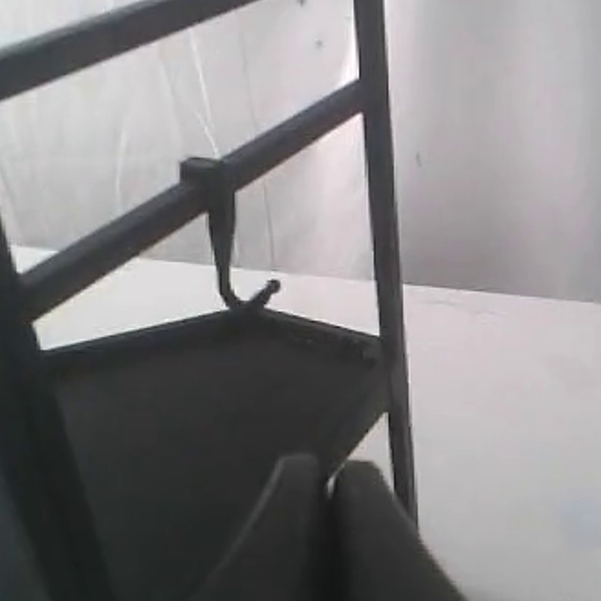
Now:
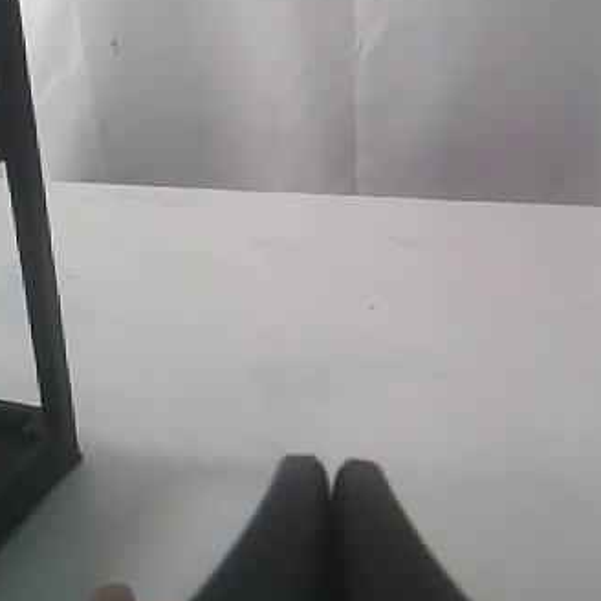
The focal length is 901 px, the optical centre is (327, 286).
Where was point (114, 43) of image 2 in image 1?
[417, 155]
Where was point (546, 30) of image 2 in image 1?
out of view
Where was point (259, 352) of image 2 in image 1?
[554, 492]
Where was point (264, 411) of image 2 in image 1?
[563, 559]
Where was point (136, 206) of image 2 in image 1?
[435, 309]
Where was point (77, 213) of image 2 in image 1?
hidden
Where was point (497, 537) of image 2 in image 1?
out of view
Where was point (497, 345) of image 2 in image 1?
out of view
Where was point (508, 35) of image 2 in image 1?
out of view
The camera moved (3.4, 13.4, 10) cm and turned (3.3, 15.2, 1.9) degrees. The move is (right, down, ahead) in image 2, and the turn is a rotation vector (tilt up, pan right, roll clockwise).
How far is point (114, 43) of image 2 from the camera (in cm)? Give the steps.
Match in image 1: (417, 155)
Lens distortion: small
With the camera's turn undone = (417, 155) rotated by (-3.3, -15.2, -1.9) degrees = (173, 208)
Disparity in y = 208 - 43 = 165 px
Pixels from centre = 208 - 286 = -78 px
Depth = (focal length × move down - pixels from centre × move ahead) / disparity = (901 × 13.4 - (-78) × 10) / 165 = (12073.4 - (-780)) / 165 = 12853.4 / 165 = 77.9 cm
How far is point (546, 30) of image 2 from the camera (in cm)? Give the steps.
Match in image 1: out of view, so can't triangulate
Depth by eye ≈ 73.7 cm
